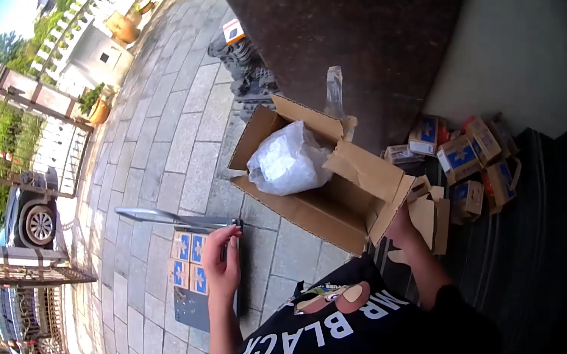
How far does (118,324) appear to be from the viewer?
1.805 m

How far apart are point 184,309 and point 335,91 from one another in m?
1.841

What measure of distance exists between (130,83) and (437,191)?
369.9cm

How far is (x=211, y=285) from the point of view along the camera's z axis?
374mm

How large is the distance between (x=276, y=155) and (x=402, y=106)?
0.812 meters

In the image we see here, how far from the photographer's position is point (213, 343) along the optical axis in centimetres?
36.4

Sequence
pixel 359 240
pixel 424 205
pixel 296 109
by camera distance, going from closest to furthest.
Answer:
pixel 359 240, pixel 296 109, pixel 424 205

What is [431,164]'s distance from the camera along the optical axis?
1139 millimetres

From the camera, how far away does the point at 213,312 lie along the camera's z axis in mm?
375

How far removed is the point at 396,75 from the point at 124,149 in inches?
112.36

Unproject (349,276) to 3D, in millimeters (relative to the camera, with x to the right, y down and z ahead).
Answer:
(208, 305, 663)

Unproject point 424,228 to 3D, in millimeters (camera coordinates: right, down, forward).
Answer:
(649, 224, 911)

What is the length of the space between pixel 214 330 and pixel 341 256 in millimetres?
1172

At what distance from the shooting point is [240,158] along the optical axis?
0.986ft

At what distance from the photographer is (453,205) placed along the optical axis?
97.1 centimetres

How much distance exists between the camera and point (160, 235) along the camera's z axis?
1.901 m

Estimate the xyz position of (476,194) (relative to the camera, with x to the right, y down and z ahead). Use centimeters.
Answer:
(92.6, 6.3, 83.5)

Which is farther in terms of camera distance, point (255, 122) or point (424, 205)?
point (424, 205)

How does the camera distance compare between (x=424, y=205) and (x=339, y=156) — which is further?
(x=424, y=205)

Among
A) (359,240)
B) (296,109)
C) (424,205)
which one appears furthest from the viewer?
(424,205)

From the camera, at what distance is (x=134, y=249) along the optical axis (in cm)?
197.6

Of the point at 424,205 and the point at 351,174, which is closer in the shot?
the point at 351,174

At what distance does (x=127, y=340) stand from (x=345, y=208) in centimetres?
287.7
